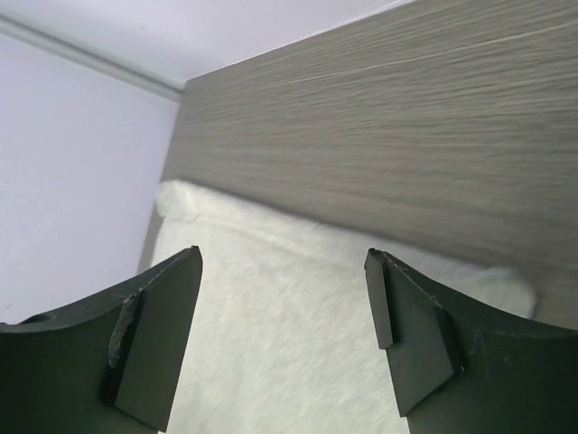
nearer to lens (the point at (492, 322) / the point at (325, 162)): point at (492, 322)
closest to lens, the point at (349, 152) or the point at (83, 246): point at (349, 152)
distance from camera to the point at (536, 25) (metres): 0.17
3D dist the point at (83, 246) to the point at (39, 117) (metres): 0.22
